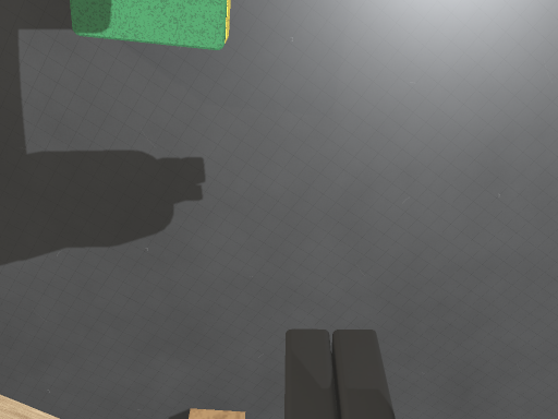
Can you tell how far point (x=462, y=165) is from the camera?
282mm.
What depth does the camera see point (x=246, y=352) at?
350mm.
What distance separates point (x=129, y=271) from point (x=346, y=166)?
156mm.
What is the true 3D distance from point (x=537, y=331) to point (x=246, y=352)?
211mm.
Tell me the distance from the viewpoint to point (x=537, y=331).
345mm.
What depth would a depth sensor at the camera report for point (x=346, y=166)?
282mm.
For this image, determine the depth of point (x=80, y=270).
313mm.
